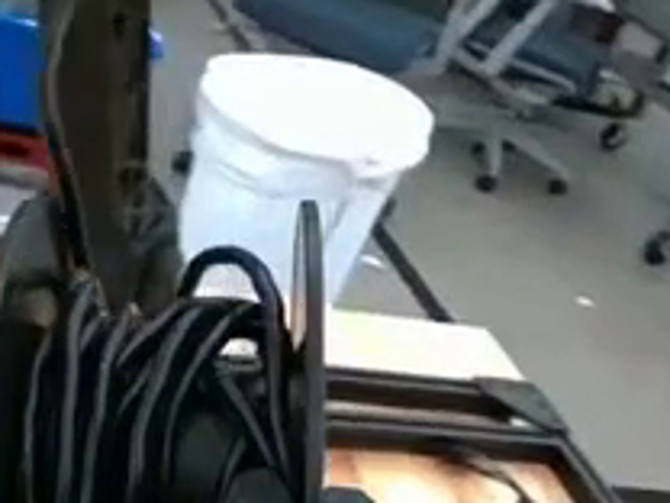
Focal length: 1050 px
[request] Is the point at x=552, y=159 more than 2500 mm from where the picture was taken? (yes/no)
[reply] Yes
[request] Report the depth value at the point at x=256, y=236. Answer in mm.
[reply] I'd estimate 1888 mm.
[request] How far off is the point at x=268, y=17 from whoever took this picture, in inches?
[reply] Around 109.0 in.
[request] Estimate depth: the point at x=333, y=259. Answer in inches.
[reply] Around 80.1 in.
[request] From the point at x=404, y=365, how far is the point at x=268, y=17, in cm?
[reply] It comes to 205.8 cm.
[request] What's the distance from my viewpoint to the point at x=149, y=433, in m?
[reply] I'd estimate 0.113 m.
